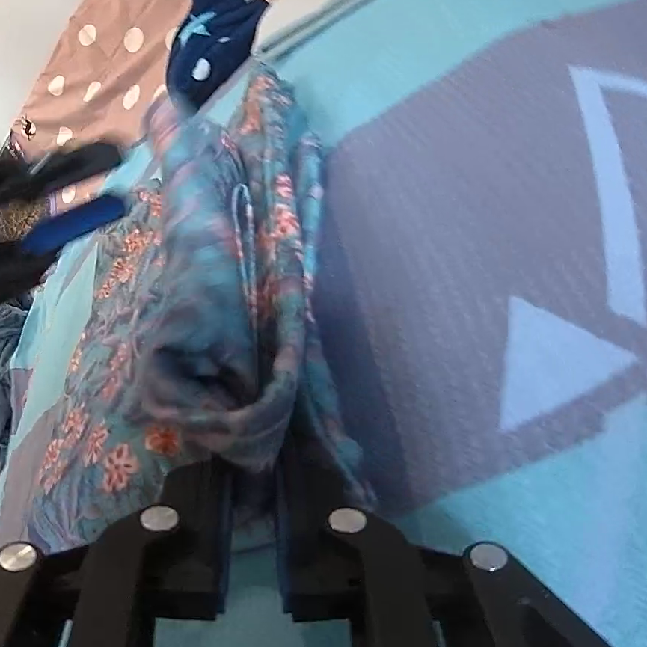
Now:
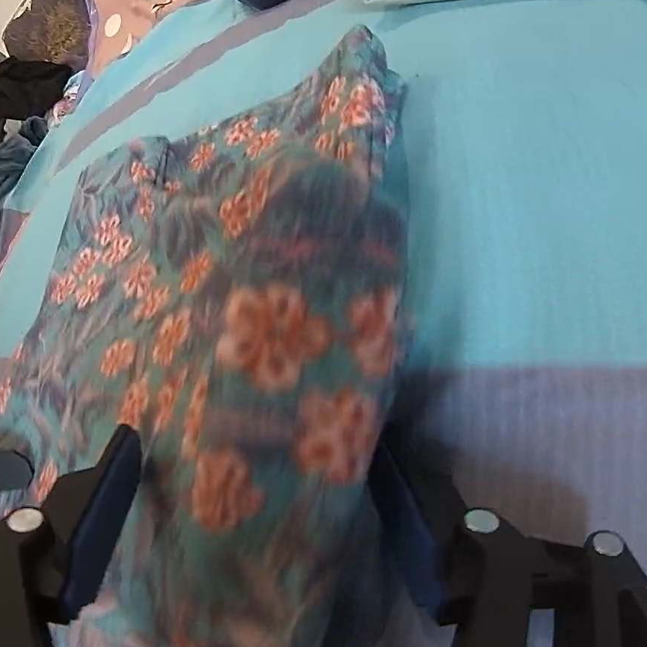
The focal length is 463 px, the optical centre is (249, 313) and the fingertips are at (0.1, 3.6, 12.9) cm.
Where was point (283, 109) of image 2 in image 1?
[224, 127]
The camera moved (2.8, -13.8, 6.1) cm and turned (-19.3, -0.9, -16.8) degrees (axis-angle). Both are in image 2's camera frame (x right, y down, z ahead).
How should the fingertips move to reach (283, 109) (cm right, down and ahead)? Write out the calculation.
In image 1: (224, 127)
Lens distortion: large, but it has little effect on this depth
Without the rotation = (224, 127) rotated by (19.3, 0.9, 16.8) degrees = (320, -88)
Parallax in y = -88 − 109 = -197 px
Pixels from centre = -88 − 313 = -401 px
Depth = (focal length × move down − pixels from centre × move ahead) ÷ parallax = (463 × (-13.8) − (-401) × 6.1) ÷ (-197) = (-6389.4 − (-2446.1)) ÷ (-197) = -3943.3 ÷ (-197) = 20.0 cm
Right of the camera ≈ 1.6 cm
Down from the camera ≈ -9.5 cm
From the fingertips = (right, down, depth) − fingertips = (1.6, -9.5, 20.0) − (0.1, 3.6, 12.9) = (1.5, -13.1, 7.1) cm
If I closed now, would that point be between the fingertips? no
